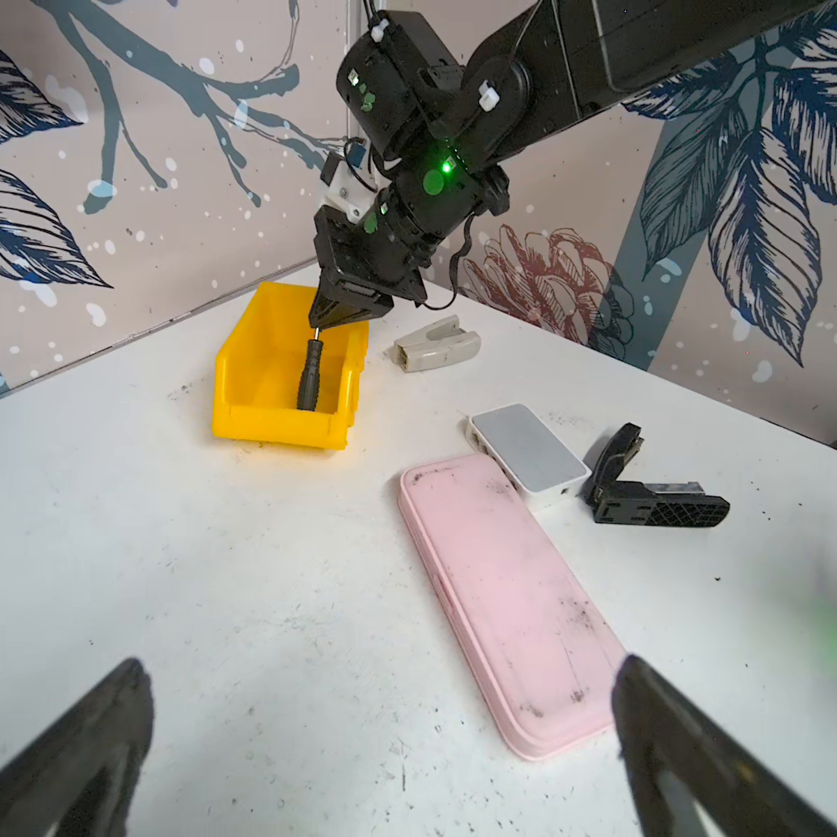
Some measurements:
State the lateral offset of the yellow bin at x=268, y=428 with respect to the gripper tips. In meters, please. Digits only. Positive means right. -> -0.09
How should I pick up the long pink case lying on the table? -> Grip it gently across its narrow width near the middle so it stays balanced.
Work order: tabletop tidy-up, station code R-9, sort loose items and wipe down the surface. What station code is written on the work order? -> R-9
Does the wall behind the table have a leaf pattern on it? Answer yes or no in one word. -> Yes
Suppose you drive the end effector forward by 0.57 m. Would you still come up short of the yellow bin at x=268, y=428? (Y/N) -> N.
Please report the distance between the fingertips and the black stapler at x=646, y=493. In meters, please. Digits only. -> 0.37
From the wrist camera view, how far is the pink case at x=509, y=601 from the fingertips? In meters, please. Digits only. -> 0.24
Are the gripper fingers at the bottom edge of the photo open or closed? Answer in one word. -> Open
